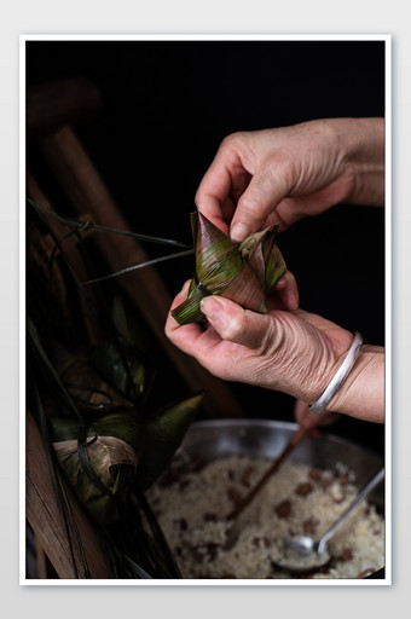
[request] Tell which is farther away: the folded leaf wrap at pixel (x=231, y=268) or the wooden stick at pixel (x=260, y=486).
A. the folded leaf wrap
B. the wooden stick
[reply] B
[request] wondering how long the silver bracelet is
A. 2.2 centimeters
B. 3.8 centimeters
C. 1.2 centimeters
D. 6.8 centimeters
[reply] D
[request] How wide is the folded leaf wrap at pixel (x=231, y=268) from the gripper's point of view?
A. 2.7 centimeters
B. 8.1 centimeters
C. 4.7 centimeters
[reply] B
